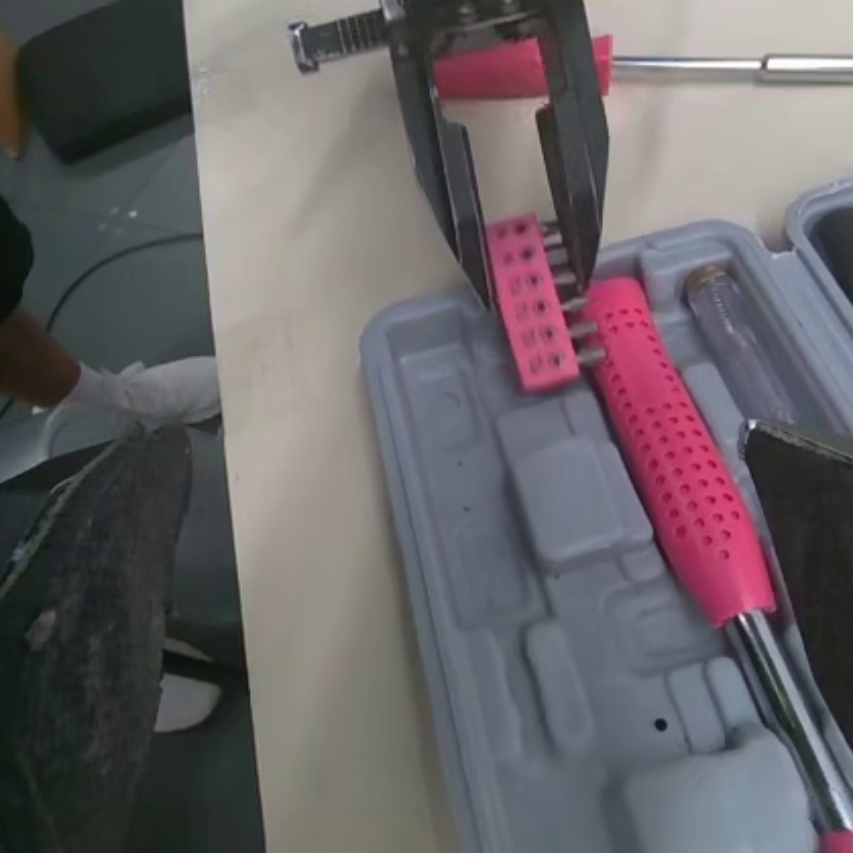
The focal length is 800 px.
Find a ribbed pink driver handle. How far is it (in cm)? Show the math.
Location: (701, 518)
Opposite edges: (631, 471), (709, 435)
Apparent size = √((709 - 631)² + (471 - 435)²) = 86 px
Physical size ≈ 2.1 cm
Distance = focal length × physical size / apparent size = 800 × 2.1 / 86 = 19.5 cm
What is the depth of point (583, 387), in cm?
22.8
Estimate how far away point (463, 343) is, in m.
0.242
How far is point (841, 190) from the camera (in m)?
0.244
